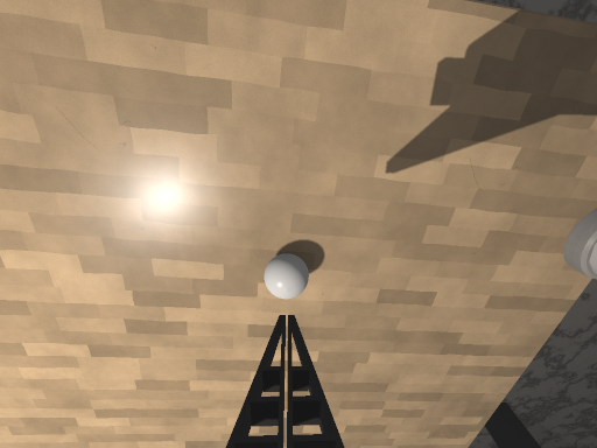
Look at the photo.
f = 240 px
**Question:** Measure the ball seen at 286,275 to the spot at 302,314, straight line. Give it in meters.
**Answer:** 0.094 meters or so.

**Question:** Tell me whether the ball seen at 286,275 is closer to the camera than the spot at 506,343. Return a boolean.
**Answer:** true

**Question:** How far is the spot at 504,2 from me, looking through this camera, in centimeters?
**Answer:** Close to 91.7 centimeters.

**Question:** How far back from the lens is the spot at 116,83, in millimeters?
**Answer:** Approximately 181 millimeters.

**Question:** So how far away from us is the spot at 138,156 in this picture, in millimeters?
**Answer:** About 203 millimeters.

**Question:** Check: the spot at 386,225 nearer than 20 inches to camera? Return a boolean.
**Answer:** true

